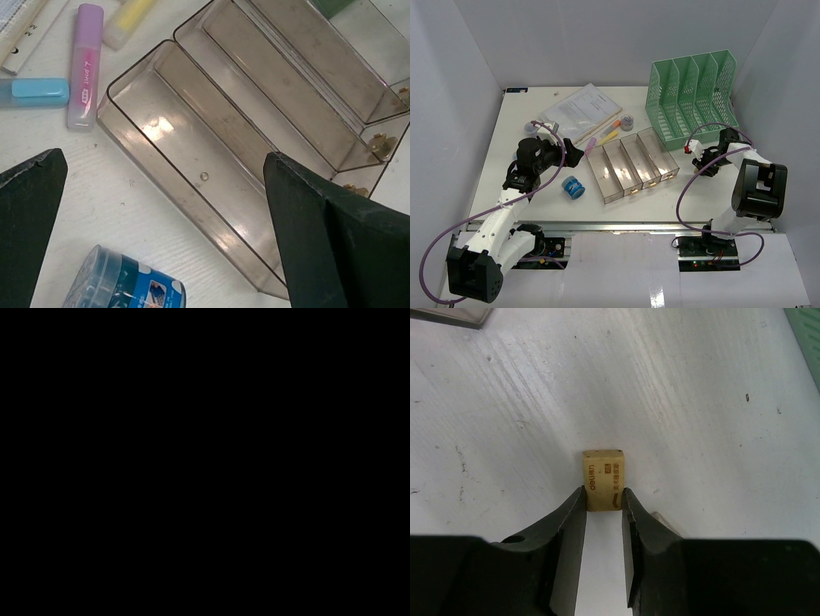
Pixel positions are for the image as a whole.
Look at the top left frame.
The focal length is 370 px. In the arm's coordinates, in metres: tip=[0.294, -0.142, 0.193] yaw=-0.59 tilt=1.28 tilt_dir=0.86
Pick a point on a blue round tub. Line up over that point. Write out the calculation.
Blue round tub: at (123, 300)
Spot straight below the gripper: (94, 209)
Offset right in the picture ≈ 0.015 m
Offset up in the picture ≈ -0.063 m
Picture right, in the arm's axes = (cos(yaw), sin(yaw)) = (cos(-0.59), sin(-0.59)) = (0.831, -0.556)
Picture up, in the arm's axes = (-sin(yaw), cos(yaw)) = (0.556, 0.831)
Move = offset right · picture right + offset up · picture up = 0.015 · (0.831, -0.556) + (-0.063) · (0.556, 0.831) = (-0.023, -0.061) m
New position = tip + move = (0.294, -0.142) + (-0.023, -0.061) = (0.271, -0.203) m
Distance to move = √((-0.023)² + (-0.061)²) = 0.065 m
Lined up before the move (within 0.02 m)? 0.065 ≥ 0.02, so no
